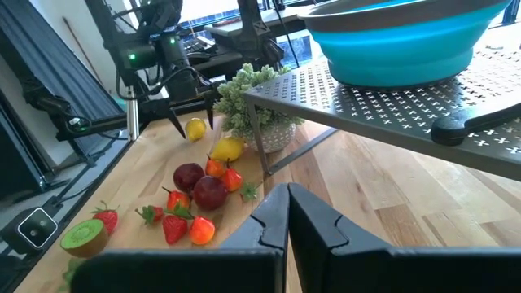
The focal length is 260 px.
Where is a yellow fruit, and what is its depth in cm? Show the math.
Position in the image: (226, 150)
Endpoints: (215, 146), (241, 152)
Apparent size = sqrt((241 - 215)^2 + (152 - 146)^2) = 27 px
Actual size ≈ 4.7 cm
Distance = focal length * actual size / apparent size = 260 * 4.7 / 27 = 45.3 cm
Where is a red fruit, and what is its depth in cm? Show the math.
Position in the image: (106, 215)
Endpoints: (96, 210), (116, 225)
Apparent size = sqrt((116 - 96)^2 + (225 - 210)^2) = 25 px
Actual size ≈ 3.5 cm
Distance = focal length * actual size / apparent size = 260 * 3.5 / 25 = 36.4 cm
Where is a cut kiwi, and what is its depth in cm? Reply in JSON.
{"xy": [85, 239], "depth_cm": 32.6}
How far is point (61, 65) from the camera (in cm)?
254.8
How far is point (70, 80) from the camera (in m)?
2.619
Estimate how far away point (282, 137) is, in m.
0.436
